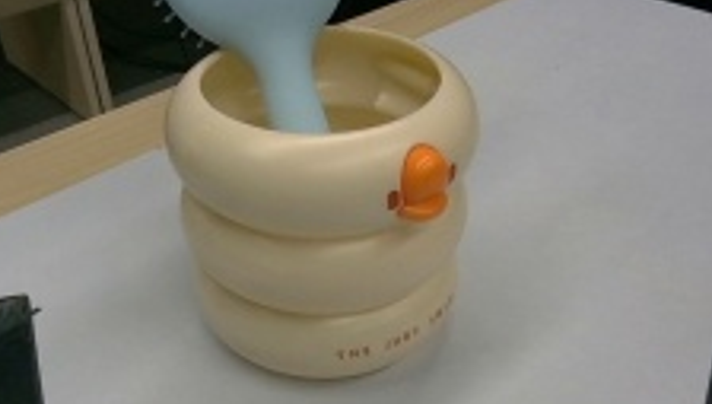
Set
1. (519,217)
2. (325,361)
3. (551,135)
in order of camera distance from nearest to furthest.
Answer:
(325,361), (519,217), (551,135)

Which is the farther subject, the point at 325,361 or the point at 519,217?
the point at 519,217

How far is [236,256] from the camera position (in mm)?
220

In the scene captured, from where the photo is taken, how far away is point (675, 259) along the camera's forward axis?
12.36 inches

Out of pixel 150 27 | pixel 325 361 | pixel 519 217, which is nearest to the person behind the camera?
pixel 325 361

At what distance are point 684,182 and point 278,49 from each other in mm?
234

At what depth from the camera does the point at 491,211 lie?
0.34 metres

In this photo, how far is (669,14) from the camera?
1.817 ft

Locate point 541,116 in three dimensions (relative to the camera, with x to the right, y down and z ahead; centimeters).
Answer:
(10.9, -5.0, 42.1)

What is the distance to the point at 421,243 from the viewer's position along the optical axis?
22.4 centimetres

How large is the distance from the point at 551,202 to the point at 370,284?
161mm

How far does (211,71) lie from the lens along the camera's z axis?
0.788 ft

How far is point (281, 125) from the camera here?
25.1 cm

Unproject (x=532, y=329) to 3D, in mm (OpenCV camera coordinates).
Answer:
(70, 51, 276)

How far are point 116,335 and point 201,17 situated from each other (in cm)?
12.9

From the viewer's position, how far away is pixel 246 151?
19.9cm

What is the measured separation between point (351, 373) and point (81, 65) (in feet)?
5.36

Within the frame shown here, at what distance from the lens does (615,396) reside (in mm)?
249

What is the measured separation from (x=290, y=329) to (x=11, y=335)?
160mm

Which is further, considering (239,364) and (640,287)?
(640,287)

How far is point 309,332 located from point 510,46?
0.34 m

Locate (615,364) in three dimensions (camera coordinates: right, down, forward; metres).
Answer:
(0.098, 0.062, 0.262)
